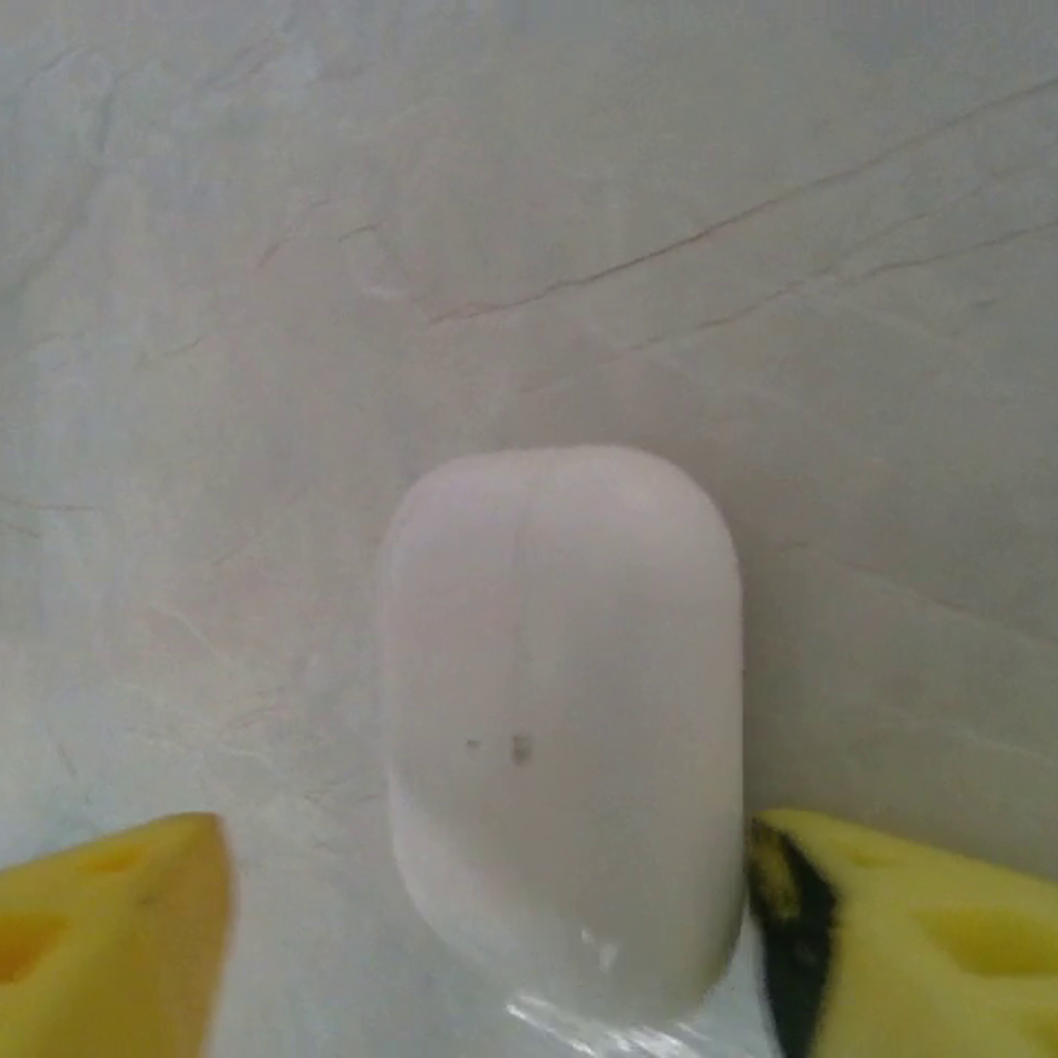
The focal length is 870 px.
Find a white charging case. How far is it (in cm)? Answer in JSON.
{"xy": [563, 728], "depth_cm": 8.9}
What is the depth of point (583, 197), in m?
0.102
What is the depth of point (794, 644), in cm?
9.1
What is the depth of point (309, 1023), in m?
0.148
